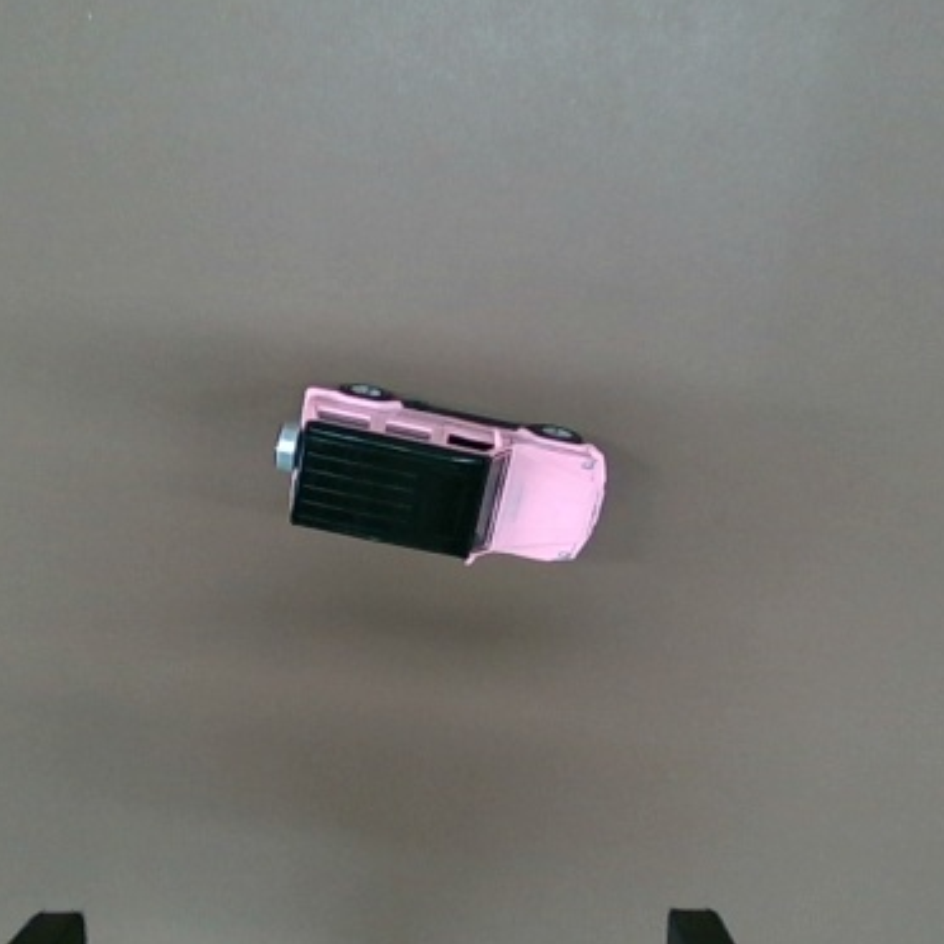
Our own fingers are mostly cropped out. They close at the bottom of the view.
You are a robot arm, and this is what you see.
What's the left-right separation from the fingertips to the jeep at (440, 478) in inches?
0.4 to the right
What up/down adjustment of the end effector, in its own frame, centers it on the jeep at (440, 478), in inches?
2.8 up
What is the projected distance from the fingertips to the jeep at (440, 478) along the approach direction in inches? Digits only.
8.4
